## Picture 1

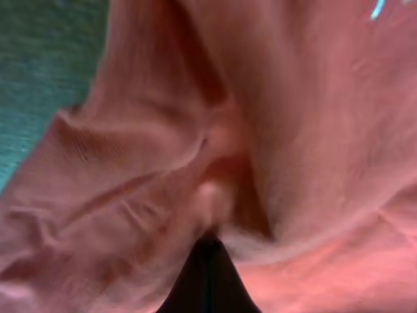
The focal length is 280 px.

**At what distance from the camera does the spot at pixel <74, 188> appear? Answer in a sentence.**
The range from the camera to the spot at pixel <74, 188> is 3.5 inches.

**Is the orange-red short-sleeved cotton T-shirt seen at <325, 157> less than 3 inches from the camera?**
No.

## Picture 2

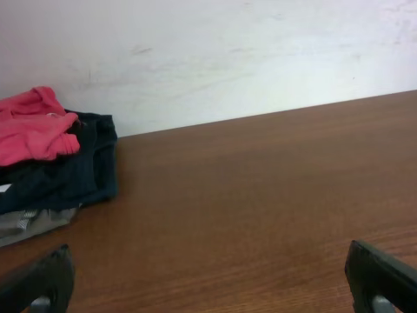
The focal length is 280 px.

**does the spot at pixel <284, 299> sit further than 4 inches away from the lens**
Yes.

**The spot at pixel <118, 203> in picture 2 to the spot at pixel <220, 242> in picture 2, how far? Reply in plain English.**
Straight-line distance, the spot at pixel <118, 203> in picture 2 to the spot at pixel <220, 242> in picture 2: 6.9 inches.

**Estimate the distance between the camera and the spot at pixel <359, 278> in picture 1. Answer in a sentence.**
The spot at pixel <359, 278> in picture 1 appears at a camera distance of 4.5 inches.

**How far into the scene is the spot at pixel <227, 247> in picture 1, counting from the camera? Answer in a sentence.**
The spot at pixel <227, 247> in picture 1 is at a depth of 3.9 inches.

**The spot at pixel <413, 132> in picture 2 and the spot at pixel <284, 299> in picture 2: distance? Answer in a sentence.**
The 3D distance between the spot at pixel <413, 132> in picture 2 and the spot at pixel <284, 299> in picture 2 comes to 16.3 inches.

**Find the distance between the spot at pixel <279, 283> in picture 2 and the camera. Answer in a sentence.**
The distance from the camera to the spot at pixel <279, 283> in picture 2 is 10.7 inches.

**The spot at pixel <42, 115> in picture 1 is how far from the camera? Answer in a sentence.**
The spot at pixel <42, 115> in picture 1 appears at a camera distance of 3.3 inches.

